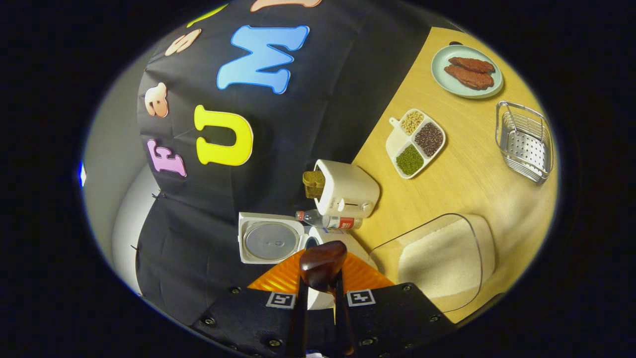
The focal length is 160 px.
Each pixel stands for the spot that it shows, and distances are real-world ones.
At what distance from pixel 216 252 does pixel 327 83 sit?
58.89 inches

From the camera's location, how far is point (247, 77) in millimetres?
415

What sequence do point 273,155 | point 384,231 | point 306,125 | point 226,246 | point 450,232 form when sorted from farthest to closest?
point 226,246 → point 273,155 → point 306,125 → point 384,231 → point 450,232

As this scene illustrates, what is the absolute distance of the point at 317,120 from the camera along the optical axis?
56.5 centimetres

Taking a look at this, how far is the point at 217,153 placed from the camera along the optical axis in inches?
24.61

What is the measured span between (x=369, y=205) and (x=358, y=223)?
4.44 inches

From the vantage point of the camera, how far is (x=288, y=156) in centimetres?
68.4

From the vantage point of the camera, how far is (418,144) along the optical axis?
1.007ft

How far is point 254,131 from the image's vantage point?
0.58m

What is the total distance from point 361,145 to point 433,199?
437mm

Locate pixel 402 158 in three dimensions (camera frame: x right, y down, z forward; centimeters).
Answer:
(21.0, -6.6, 36.3)

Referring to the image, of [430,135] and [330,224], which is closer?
[430,135]

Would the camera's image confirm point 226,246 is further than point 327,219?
Yes

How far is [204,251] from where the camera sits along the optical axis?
98.1 centimetres

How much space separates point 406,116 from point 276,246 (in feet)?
2.05

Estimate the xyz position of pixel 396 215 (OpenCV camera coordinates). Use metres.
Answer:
(0.199, 0.098, 0.369)

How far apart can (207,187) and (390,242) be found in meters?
0.94

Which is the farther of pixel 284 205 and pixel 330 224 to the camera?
pixel 284 205

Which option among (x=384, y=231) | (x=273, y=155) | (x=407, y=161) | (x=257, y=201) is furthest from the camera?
(x=257, y=201)

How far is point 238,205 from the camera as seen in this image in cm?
86.2

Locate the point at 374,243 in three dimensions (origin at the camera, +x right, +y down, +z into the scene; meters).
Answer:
(0.167, 0.209, 0.427)

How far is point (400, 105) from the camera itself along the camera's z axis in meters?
0.37

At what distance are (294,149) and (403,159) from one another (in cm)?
44.5
